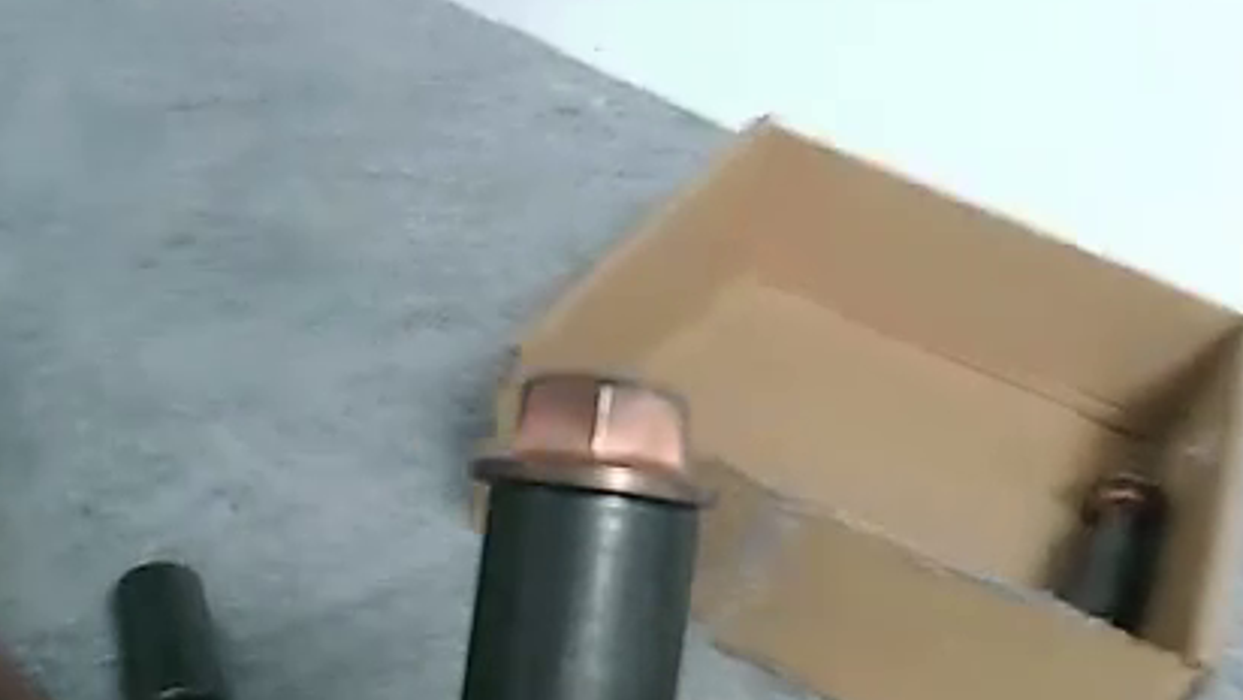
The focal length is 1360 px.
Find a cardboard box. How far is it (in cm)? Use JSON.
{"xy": [912, 378], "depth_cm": 38.9}
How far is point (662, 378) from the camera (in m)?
0.37
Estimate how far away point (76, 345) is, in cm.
33.1
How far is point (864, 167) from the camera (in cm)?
37.9
